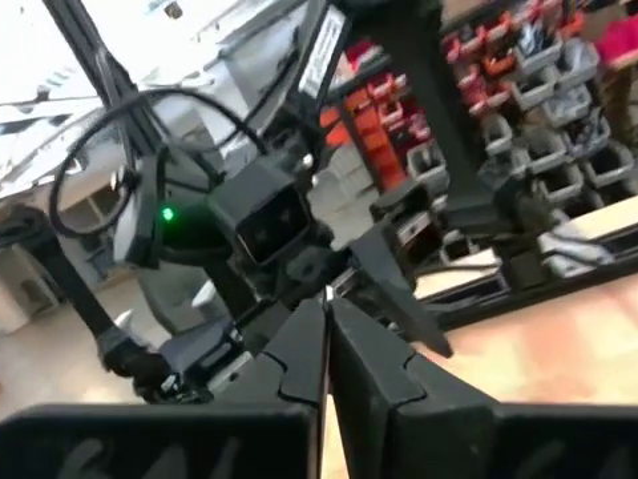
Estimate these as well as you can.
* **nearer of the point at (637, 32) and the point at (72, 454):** The point at (72, 454).
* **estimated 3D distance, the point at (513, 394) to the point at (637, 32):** 193.1 centimetres.
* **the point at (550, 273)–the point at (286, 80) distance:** 38.4 centimetres.
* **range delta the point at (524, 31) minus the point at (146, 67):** -241.2 centimetres.
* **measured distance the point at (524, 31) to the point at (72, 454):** 213.5 centimetres.
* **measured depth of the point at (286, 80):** 36.5 centimetres.
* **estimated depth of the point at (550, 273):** 52.9 centimetres.
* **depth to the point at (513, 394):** 42.6 centimetres.
